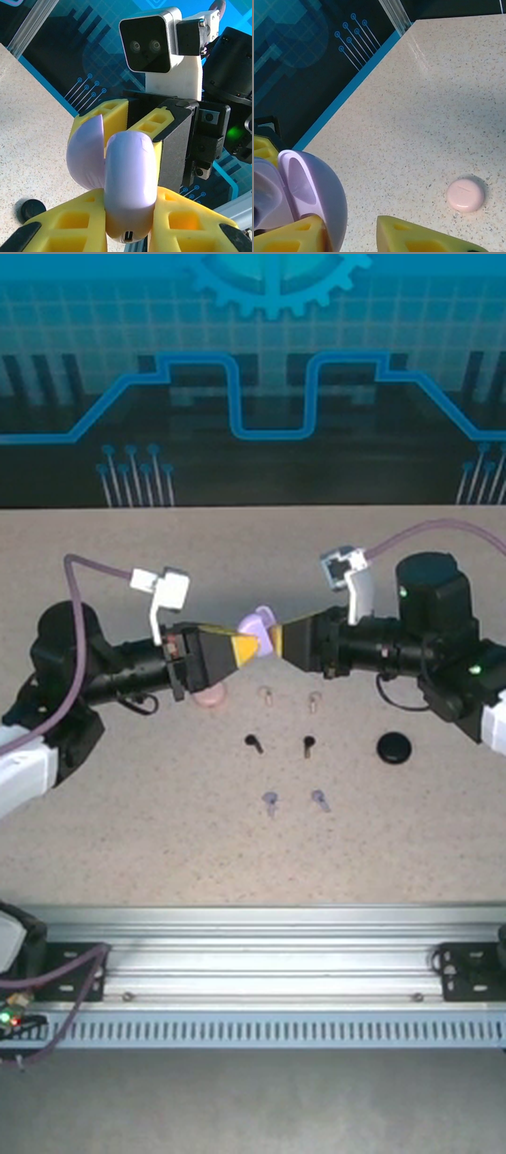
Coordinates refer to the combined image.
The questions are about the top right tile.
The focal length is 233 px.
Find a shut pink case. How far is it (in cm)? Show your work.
Position in the image: (465, 194)
Opposite edges: (457, 211), (472, 181)
Size in pixels = sqrt((472 - 457)^2 + (211 - 181)^2) = 34 px
Actual size: about 4.7 cm
Distance = focal length * actual size / size in pixels = 233 * 4.7 / 34 = 32.2 cm
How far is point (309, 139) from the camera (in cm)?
72.1
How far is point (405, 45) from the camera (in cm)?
67.1
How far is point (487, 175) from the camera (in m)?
0.34
